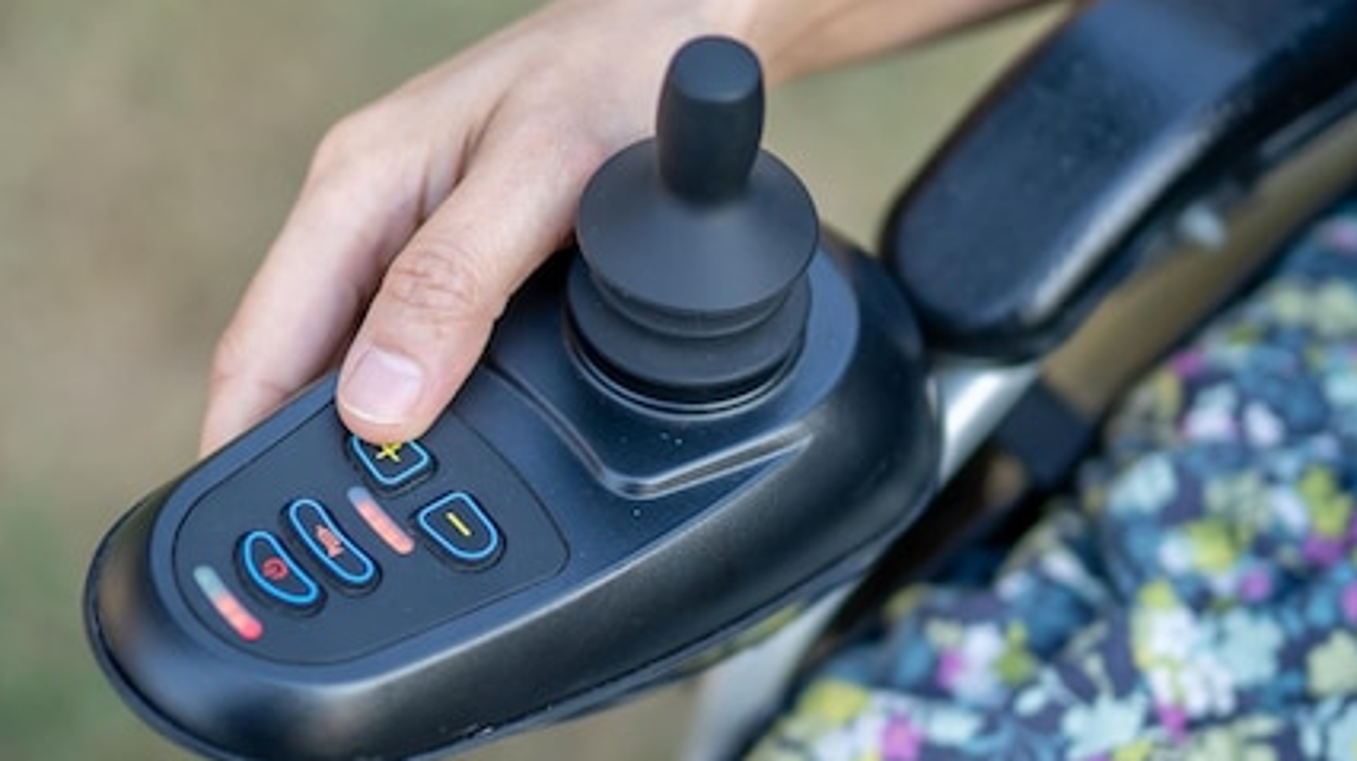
I'd like to know the width of the black plastic housing @ 610,517. (Unit: cm) A rough figure will do. Leave out the unit.
Answer:
6
open gripper how much for the button panel @ 361,539 in cm? A rough figure will do. Leave out the unit.
Answer:
4
What depth does the camera see the button panel @ 361,539 at in cm? A rough figure will do. Leave out the unit.
Answer:
60
